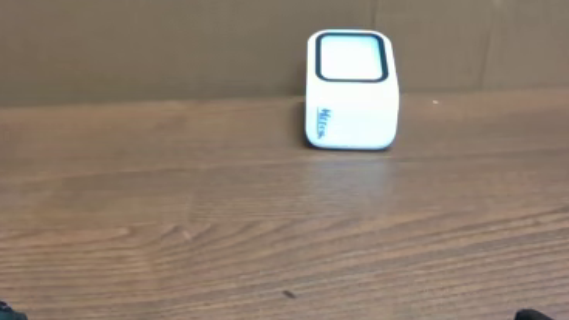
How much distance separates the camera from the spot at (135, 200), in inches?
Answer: About 16.9 inches
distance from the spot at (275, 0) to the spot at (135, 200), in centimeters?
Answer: About 29.2 centimeters
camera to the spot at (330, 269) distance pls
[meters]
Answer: About 0.358 meters
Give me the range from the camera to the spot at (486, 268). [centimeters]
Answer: About 36.2 centimeters
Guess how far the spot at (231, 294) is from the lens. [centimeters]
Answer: About 33.7 centimeters
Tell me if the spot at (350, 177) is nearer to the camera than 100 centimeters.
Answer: Yes
